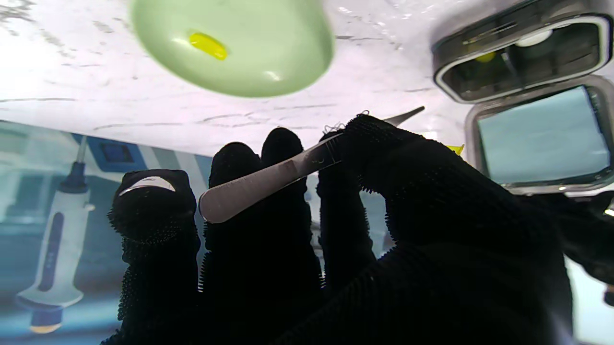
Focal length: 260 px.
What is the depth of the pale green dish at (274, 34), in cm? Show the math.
Actual size ≈ 9.9 cm
Opposite edges: (145, 48), (333, 48)
Apparent size = 333 − 145 = 188 px
Depth = focal length × actual size / apparent size = 260 × 9.9 / 188 = 13.7 cm
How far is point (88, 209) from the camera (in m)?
0.47
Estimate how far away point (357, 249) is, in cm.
11.4
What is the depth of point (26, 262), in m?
0.40
